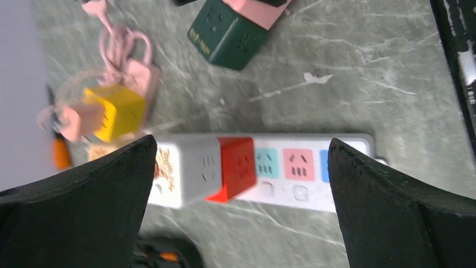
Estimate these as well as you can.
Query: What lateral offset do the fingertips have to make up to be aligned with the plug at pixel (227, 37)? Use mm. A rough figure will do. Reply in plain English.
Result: Centering the tool tip on the plug at pixel (227, 37) calls for a sideways translation of 20mm left.
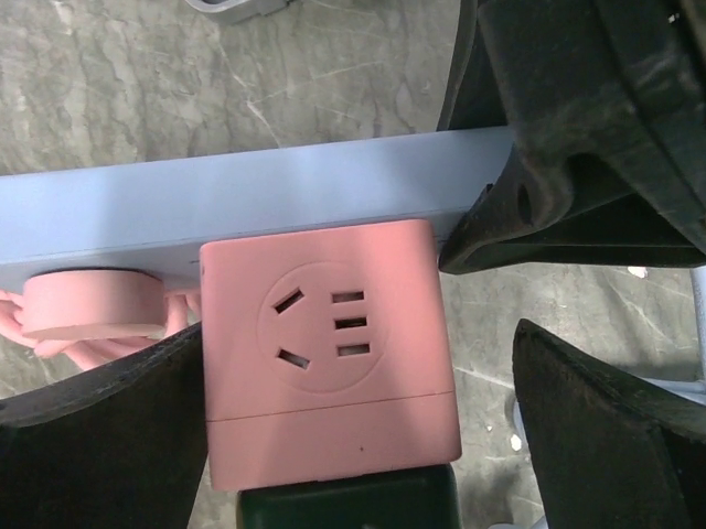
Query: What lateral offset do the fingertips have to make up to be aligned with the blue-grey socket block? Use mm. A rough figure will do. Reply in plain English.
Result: Centering the tool tip on the blue-grey socket block calls for a sideways translation of 62mm left.
